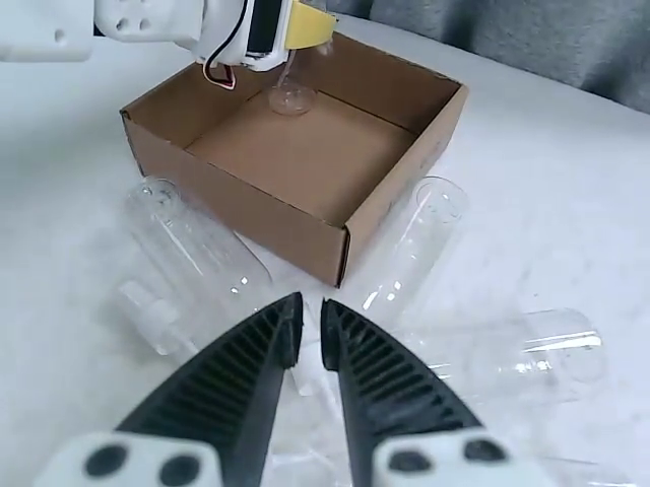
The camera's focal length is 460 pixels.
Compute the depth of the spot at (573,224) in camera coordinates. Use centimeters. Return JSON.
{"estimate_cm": 30.2}
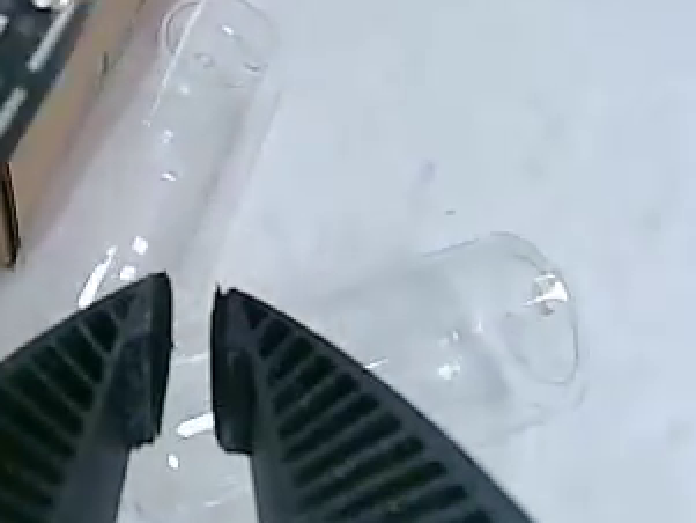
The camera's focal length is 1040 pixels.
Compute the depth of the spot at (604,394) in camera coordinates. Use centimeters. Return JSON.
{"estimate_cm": 25.7}
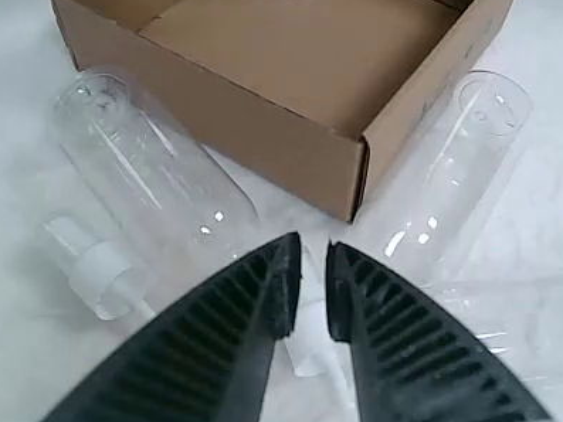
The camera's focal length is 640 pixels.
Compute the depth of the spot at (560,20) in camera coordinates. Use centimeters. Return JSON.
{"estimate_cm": 33.0}
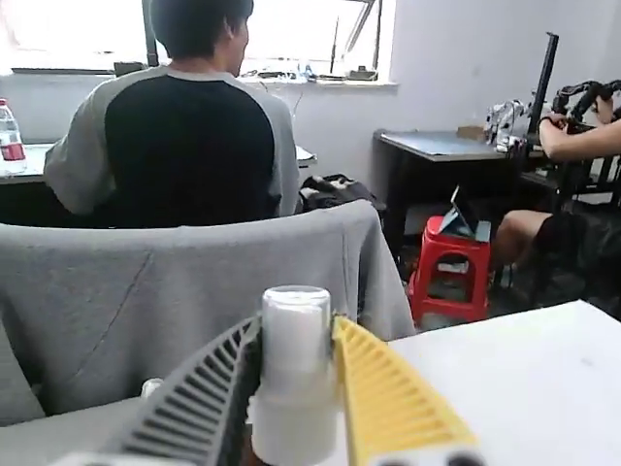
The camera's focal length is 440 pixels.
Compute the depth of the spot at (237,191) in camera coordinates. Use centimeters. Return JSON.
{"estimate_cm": 86.6}
